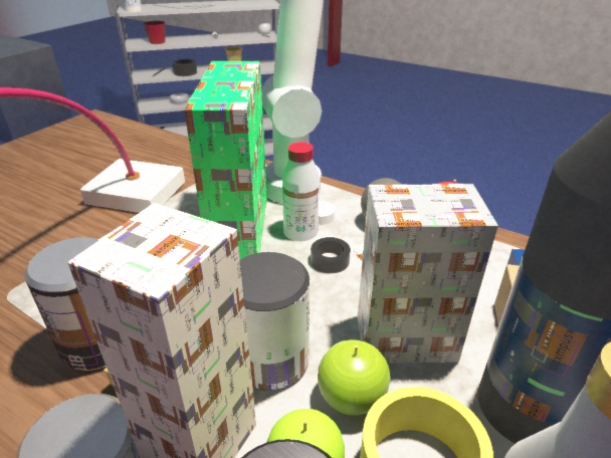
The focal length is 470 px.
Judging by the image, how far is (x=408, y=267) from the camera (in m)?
0.393

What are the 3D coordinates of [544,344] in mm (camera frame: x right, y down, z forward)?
(168, 81, 334)

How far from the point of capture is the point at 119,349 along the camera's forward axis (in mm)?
292

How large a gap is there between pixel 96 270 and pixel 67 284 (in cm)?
16.4

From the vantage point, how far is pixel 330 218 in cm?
65.6

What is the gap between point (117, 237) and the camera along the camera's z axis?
28.2 cm

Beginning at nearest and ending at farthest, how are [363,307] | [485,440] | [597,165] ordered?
[597,165] → [485,440] → [363,307]

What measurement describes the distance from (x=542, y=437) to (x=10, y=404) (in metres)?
0.434

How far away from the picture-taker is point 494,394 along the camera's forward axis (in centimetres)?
39.7

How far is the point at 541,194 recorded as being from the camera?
2106 millimetres

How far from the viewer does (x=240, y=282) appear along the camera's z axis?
31.3 cm

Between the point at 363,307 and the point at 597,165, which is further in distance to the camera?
the point at 363,307

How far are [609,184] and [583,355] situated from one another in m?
0.126

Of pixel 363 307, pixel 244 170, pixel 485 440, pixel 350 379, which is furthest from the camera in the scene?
pixel 244 170

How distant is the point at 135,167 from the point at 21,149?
277 millimetres

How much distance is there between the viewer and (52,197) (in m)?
0.718

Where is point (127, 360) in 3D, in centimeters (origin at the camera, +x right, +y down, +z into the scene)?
(-11.1, 8.1, 29.5)

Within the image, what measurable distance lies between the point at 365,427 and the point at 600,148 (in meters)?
0.247

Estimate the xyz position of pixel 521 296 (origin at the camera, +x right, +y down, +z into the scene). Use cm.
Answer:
(15.7, 4.9, 34.5)

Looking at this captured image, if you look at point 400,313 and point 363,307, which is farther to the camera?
point 363,307

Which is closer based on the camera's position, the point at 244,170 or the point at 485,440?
the point at 485,440

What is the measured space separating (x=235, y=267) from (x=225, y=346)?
5.7 centimetres

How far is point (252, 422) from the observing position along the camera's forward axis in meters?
0.401
